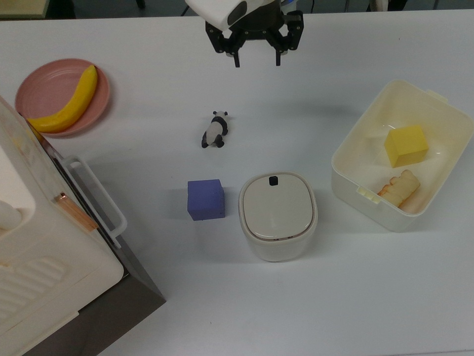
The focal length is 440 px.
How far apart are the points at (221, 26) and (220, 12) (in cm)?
1.7
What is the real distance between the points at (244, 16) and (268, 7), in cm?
3.3
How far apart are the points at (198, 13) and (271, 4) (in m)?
0.097
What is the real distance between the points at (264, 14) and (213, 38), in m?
0.108
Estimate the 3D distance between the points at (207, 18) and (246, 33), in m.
0.116
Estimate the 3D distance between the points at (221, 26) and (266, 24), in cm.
9.0
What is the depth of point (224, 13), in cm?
50.3
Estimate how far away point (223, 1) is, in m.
0.503
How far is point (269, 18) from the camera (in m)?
0.579
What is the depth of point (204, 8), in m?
0.506
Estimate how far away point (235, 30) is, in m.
0.628
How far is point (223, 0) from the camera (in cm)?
50.3
